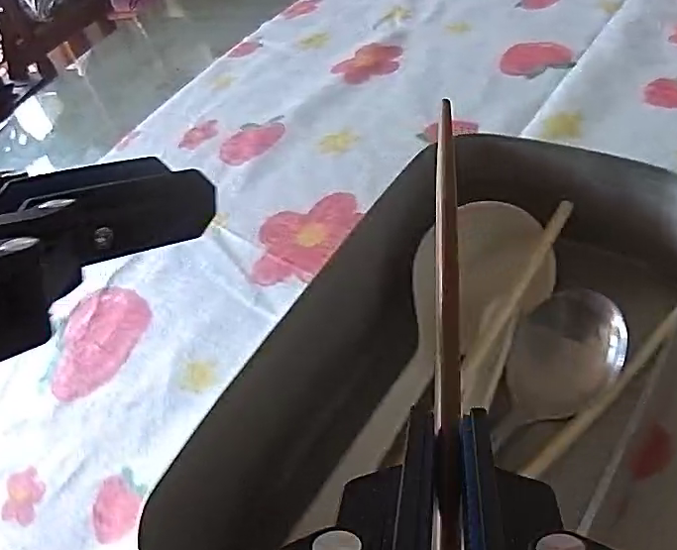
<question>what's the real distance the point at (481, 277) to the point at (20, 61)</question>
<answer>144.7 centimeters</answer>
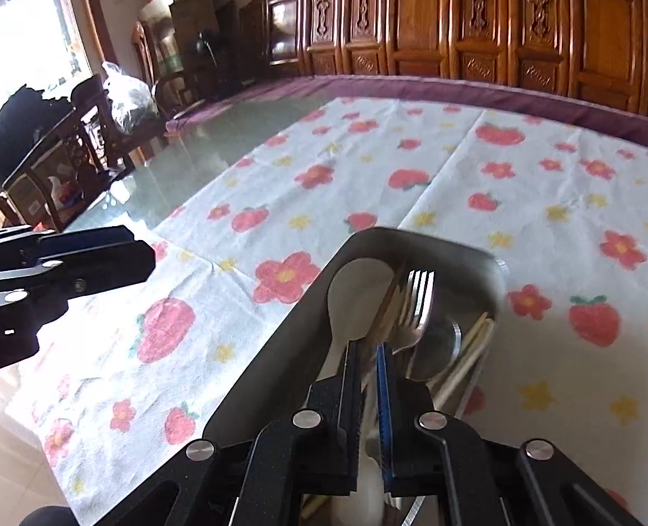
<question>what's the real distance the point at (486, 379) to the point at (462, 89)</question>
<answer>103.5 centimeters</answer>
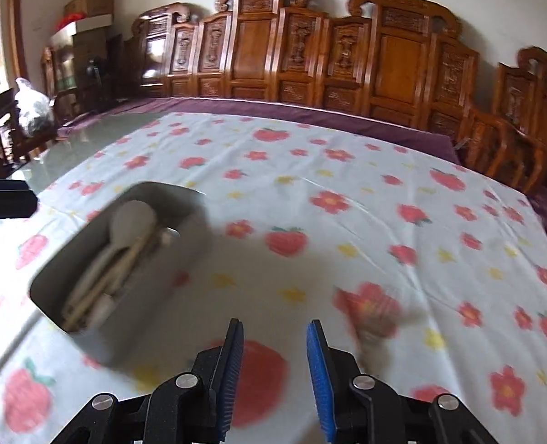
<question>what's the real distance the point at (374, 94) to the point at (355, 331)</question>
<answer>115.7 centimeters</answer>
